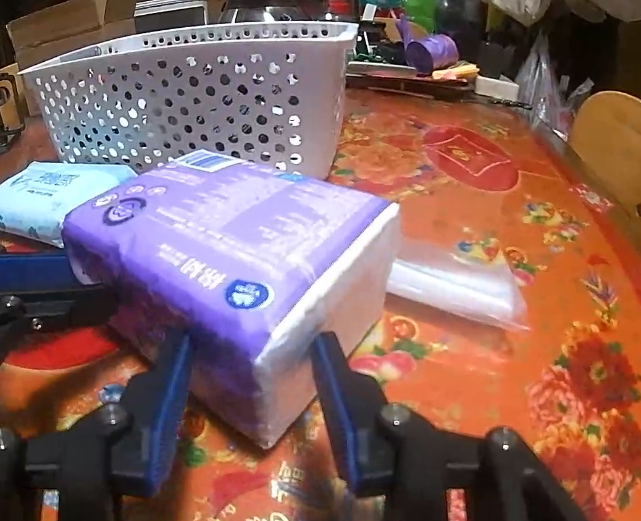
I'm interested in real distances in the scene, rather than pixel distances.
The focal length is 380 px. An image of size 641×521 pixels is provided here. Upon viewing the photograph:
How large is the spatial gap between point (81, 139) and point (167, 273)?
24.8cm

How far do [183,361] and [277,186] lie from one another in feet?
0.27

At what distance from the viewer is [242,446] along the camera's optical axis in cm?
13.8

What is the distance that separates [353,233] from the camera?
13.0 centimetres

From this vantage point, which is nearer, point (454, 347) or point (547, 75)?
point (454, 347)

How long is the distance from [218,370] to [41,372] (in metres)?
0.11

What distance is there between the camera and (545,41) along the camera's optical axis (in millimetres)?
671

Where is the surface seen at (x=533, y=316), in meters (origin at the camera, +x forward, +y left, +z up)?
(0.201, -0.129, -0.034)

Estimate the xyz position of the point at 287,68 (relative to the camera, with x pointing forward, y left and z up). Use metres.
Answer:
(0.215, 0.017, 0.119)

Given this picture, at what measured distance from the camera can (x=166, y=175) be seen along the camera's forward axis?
16.0cm

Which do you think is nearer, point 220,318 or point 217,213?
point 220,318

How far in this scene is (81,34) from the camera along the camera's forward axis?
1.382 feet

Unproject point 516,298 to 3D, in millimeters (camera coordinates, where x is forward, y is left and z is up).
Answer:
(184, -106, -21)

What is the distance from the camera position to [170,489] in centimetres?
11.9

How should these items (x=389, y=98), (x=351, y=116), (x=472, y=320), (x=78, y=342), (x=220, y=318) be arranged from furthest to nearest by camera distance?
(x=389, y=98), (x=351, y=116), (x=472, y=320), (x=78, y=342), (x=220, y=318)

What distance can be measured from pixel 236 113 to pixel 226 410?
19.3 cm

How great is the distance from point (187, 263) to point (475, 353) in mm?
148

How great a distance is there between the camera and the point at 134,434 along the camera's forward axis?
67mm

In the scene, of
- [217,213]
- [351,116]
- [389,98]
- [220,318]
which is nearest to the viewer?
[220,318]

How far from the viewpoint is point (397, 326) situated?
193mm

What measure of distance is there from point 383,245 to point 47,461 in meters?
0.13

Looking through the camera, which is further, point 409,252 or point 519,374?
point 409,252

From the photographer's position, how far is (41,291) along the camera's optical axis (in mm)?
104
